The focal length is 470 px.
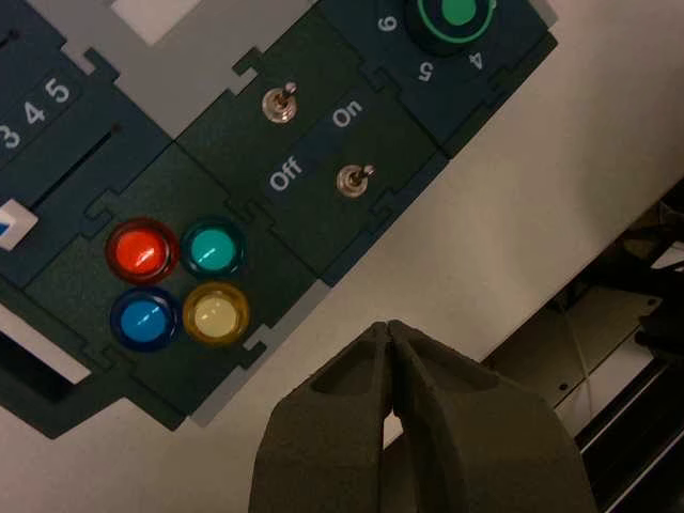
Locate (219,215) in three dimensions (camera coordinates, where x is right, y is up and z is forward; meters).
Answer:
(-0.062, 0.021, 0.239)

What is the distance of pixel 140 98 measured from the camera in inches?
8.91

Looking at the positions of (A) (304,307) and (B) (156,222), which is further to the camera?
(A) (304,307)

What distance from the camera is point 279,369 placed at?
0.339 meters

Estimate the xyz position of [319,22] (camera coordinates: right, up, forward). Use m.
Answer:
(-0.012, 0.122, 0.241)

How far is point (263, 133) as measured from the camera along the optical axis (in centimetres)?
24.0

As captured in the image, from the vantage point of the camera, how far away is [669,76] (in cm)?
38.4

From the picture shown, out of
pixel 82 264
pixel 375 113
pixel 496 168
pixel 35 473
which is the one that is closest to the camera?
pixel 82 264

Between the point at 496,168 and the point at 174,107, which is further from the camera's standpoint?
the point at 496,168

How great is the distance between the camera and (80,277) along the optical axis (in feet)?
0.747

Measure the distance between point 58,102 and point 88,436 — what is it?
0.211 metres

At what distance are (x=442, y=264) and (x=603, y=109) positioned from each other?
188 millimetres

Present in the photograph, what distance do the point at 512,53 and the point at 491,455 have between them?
257 mm

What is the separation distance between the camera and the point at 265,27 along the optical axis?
0.773ft

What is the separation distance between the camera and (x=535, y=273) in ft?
1.252

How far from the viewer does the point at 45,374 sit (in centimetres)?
23.6

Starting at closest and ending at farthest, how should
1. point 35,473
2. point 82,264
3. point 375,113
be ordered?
point 82,264 → point 375,113 → point 35,473

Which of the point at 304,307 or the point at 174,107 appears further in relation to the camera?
the point at 304,307

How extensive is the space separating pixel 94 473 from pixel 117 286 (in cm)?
15.8

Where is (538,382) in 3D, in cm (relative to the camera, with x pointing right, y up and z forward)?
(22.2, -14.2, 51.4)

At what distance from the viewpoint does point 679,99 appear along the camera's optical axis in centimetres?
39.0

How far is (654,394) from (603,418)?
0.050 metres

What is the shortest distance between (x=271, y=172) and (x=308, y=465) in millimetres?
191
